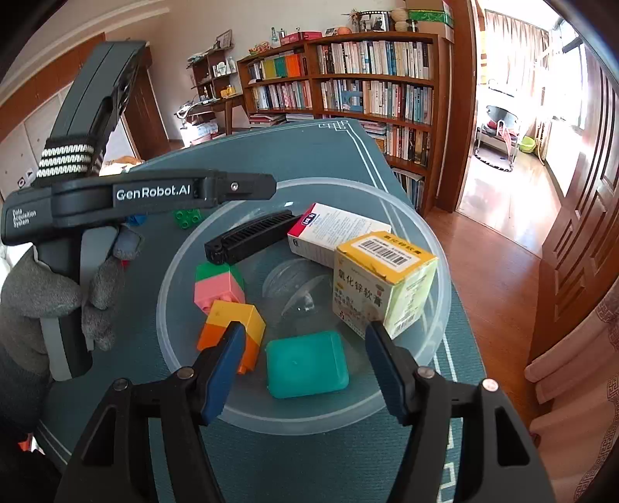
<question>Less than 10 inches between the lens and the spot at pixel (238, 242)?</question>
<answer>yes</answer>
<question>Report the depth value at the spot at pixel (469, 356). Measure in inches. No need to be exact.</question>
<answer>about 5 inches</answer>
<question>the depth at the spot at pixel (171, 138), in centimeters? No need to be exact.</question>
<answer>about 384 centimeters</answer>
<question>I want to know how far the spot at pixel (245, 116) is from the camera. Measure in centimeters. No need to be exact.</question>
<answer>about 193 centimeters</answer>
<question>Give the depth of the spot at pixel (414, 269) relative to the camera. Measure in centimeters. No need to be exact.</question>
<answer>about 10 centimeters</answer>
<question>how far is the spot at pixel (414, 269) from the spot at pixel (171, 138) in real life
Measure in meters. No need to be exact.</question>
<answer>about 5.34 meters</answer>
